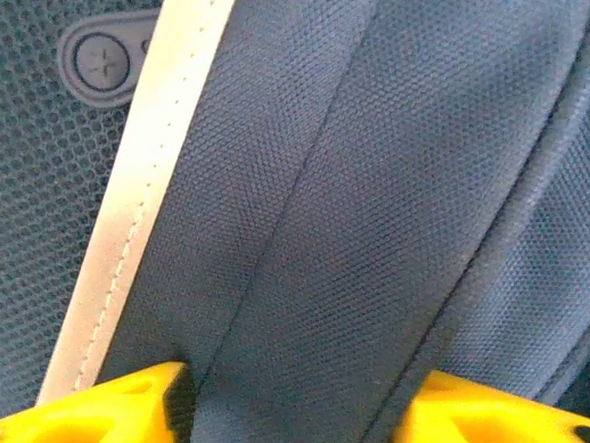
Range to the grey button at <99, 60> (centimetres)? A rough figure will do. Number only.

7

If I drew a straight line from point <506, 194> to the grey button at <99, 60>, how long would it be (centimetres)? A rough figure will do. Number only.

7

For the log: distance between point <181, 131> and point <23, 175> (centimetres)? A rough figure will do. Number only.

4

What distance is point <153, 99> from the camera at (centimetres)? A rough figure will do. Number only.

7

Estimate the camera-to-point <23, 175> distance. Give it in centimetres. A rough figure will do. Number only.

9

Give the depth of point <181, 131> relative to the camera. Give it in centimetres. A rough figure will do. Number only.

7

